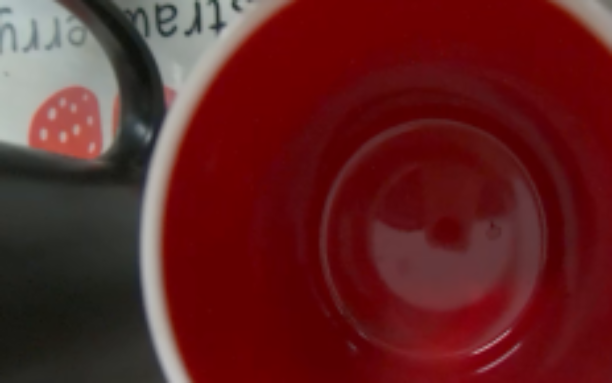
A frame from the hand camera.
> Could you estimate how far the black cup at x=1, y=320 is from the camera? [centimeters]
~7.6 cm
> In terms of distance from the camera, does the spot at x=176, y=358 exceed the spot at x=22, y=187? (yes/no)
no
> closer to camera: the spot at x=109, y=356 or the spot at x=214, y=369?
the spot at x=214, y=369
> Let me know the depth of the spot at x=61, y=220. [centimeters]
~9.6 cm
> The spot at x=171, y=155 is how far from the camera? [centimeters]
~7.0 cm
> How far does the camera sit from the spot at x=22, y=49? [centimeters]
~19.5 cm
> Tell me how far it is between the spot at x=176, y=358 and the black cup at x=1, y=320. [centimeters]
~3.0 cm
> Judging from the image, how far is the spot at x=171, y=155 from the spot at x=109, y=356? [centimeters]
~5.2 cm
